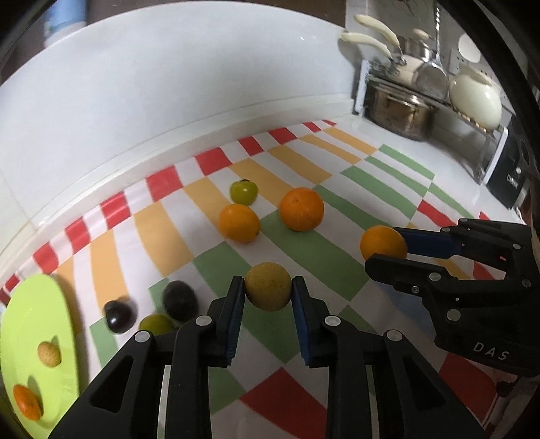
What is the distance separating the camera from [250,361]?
12.0cm

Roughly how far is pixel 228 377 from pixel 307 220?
14.0 cm

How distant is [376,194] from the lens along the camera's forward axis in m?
0.24

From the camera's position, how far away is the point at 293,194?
18.2cm

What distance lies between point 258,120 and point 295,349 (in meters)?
0.32

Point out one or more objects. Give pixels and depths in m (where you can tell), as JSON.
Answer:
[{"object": "yellow fruit", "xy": [267, 286], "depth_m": 0.110}, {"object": "green plate", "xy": [37, 304]}, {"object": "green fruit", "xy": [244, 192], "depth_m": 0.206}]

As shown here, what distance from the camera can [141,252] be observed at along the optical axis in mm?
179

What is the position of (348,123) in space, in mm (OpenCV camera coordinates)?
(187, -246, 411)

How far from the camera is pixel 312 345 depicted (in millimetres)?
71

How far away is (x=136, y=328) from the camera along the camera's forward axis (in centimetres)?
12.8

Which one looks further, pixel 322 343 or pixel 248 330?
pixel 248 330

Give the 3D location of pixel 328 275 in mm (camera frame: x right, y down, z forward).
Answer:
(50, 38, 165)

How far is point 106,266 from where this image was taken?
0.17 meters

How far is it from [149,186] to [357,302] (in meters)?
0.27

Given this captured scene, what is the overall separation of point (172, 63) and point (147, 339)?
0.28 m

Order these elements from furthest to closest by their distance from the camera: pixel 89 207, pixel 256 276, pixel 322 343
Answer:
pixel 89 207
pixel 256 276
pixel 322 343

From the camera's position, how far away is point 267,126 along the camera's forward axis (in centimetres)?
32.4

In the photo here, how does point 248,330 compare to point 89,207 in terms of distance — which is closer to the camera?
point 248,330
